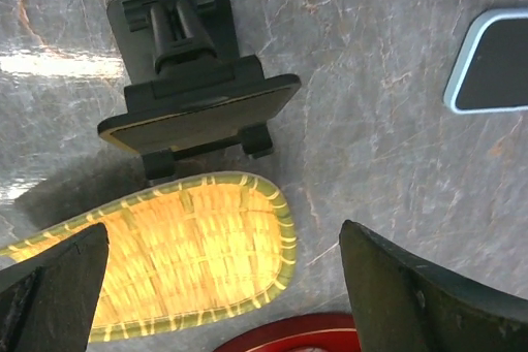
### In gripper-forward terms, how far away is the phone stand at (196, 97) from the tips? (in m)
0.022

### Is the phone stand at (196, 97) left or right of the gripper, and by how much? (in m) Use signs: + is right.
-0.008

